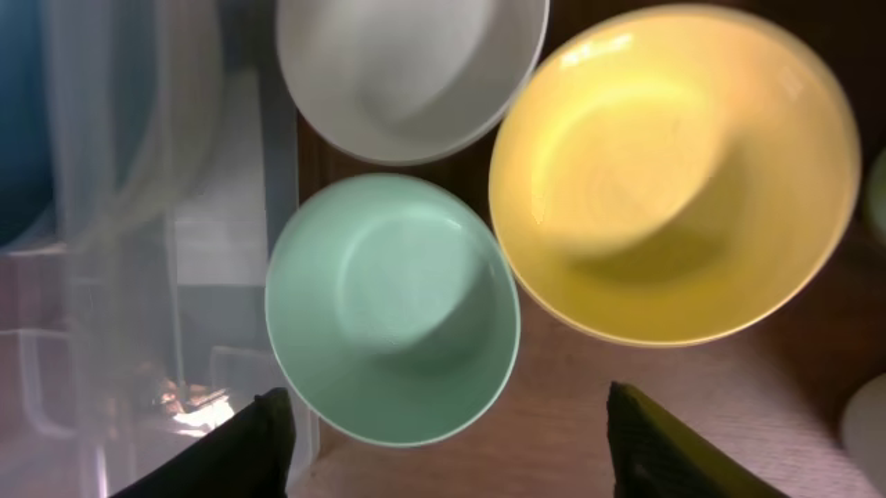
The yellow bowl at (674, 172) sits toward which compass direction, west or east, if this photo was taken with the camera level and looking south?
west

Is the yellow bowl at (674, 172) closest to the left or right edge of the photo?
right

